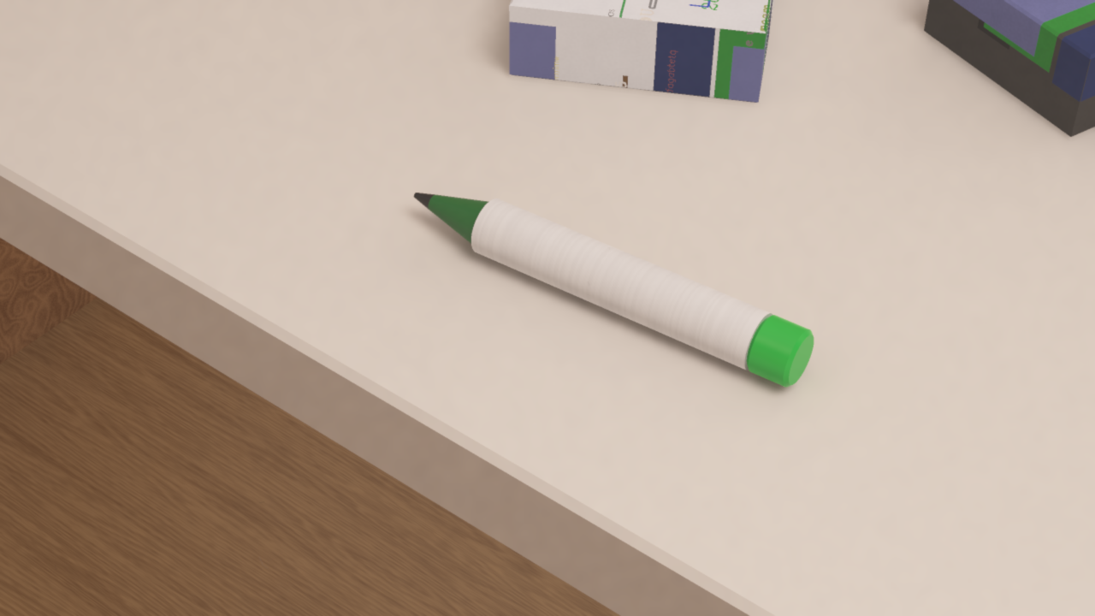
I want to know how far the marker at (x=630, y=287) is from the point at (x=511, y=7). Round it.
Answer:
11 cm
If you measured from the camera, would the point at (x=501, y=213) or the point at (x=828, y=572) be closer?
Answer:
The point at (x=828, y=572)
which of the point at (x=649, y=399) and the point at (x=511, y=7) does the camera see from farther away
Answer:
The point at (x=511, y=7)
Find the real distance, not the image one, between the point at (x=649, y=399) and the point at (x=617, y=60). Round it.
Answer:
13 cm
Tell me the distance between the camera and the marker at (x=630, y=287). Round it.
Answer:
47 cm
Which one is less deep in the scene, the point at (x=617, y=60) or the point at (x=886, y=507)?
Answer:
The point at (x=886, y=507)
